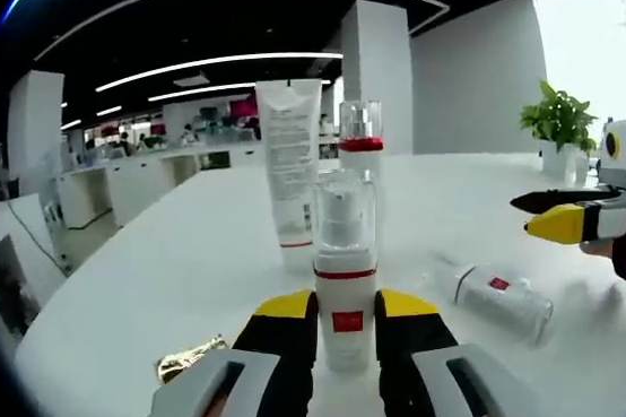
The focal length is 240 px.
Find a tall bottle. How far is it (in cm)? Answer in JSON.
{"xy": [344, 227], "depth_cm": 8.8}
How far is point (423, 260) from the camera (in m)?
0.244
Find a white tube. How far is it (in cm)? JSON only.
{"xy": [288, 109], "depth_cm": 20.1}
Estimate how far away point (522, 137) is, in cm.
196.1
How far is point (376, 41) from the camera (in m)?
2.739
